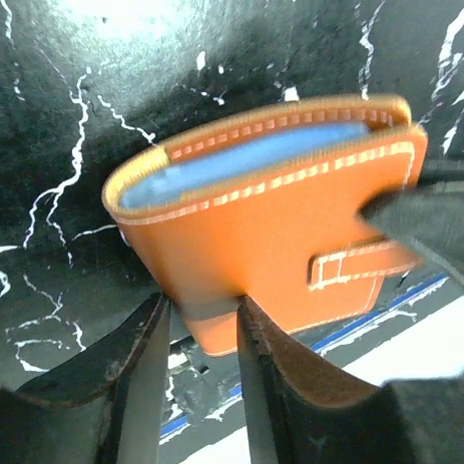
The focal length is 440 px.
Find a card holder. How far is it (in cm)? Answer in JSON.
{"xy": [235, 202], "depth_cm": 10.0}
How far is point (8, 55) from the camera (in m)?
0.08
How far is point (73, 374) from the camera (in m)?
0.08
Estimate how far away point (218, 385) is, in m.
0.23
